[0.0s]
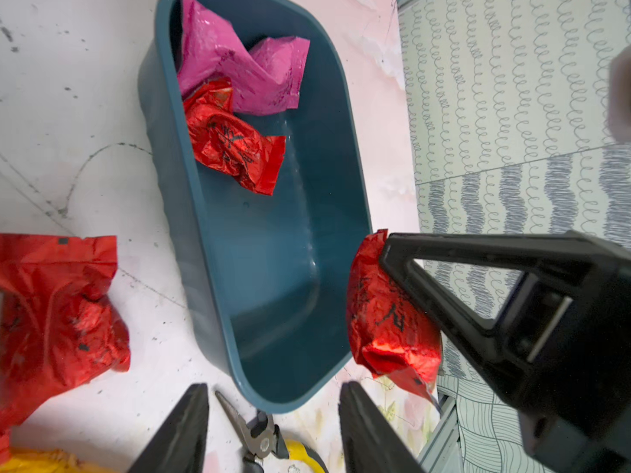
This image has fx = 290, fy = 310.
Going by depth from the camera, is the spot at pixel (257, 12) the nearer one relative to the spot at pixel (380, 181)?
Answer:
yep
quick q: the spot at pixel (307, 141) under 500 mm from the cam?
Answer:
yep
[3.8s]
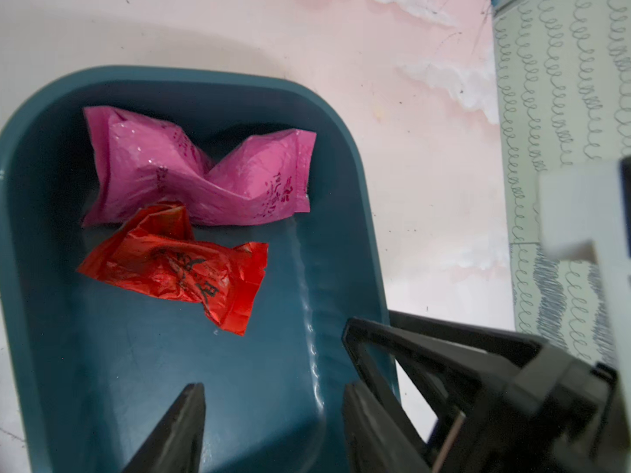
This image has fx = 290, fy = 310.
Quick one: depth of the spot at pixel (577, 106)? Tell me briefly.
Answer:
Somewhere near 415 mm.
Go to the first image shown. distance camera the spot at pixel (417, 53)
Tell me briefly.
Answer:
Estimated at 593 mm.
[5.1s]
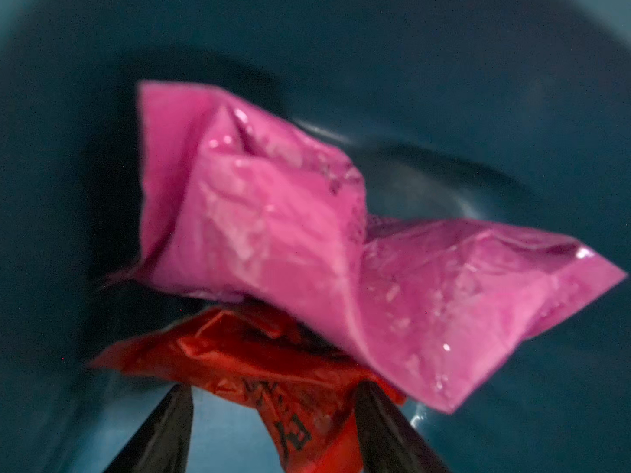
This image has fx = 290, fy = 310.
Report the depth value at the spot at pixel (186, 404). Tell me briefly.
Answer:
Depth: 84 mm.
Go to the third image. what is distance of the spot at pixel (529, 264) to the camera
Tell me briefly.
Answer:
Estimated at 88 mm.
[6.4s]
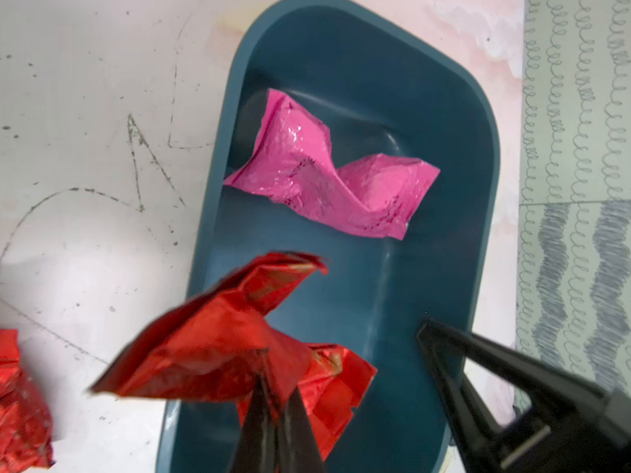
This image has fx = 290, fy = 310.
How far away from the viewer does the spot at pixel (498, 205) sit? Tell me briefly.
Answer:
It's about 376 mm away.
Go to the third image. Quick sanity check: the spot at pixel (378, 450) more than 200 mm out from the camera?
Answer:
nope
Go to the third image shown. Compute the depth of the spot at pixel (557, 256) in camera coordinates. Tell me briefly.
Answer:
Roughly 91 mm from the viewpoint.
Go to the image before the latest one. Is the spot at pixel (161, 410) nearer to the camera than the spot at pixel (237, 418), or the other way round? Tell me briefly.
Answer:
The spot at pixel (161, 410), by the look of it.
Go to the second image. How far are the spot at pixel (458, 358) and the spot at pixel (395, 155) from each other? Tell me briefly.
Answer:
Straight line: 198 mm.
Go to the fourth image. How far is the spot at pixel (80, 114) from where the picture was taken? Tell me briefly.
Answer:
133 mm.
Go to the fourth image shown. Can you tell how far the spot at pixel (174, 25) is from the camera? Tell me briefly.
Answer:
158 mm, roughly.
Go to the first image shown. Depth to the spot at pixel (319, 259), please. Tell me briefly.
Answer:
Depth: 297 mm.
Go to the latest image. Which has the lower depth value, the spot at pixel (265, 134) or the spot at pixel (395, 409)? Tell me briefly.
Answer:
Should be the spot at pixel (265, 134).
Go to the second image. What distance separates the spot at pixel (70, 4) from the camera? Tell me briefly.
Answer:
Its depth is about 142 mm.
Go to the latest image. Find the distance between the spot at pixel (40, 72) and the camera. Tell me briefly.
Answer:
It's roughly 122 mm from the lens.
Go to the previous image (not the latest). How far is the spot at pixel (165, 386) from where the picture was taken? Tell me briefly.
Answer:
About 111 mm.
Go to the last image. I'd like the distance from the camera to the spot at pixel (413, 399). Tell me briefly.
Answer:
The camera is 219 mm from the spot at pixel (413, 399).
